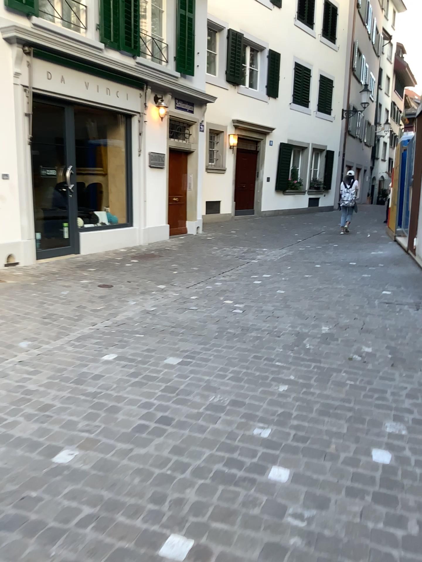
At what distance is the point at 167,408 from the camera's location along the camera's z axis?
2.69 metres

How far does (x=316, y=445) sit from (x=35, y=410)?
158cm

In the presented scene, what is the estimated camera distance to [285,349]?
366cm

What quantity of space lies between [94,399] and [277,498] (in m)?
1.32

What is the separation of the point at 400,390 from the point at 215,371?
3.90ft

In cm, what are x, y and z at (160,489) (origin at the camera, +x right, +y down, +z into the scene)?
(-21, 91, 199)

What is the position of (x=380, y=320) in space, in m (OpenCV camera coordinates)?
(1.60, 0.43, 4.39)

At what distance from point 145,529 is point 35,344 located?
2.30m

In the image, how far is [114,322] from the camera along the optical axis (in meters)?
4.32

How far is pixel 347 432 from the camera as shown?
2.41 m

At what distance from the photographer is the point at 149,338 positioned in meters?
3.92

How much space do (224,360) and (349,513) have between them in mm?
1693

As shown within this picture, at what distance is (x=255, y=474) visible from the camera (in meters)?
2.09

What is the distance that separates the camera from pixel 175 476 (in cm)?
208

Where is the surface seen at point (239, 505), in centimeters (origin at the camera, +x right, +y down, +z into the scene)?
(12, 93, 189)

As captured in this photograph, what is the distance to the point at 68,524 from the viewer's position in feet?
5.84

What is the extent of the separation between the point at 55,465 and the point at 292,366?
1.75 m

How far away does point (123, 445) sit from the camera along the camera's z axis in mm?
2318
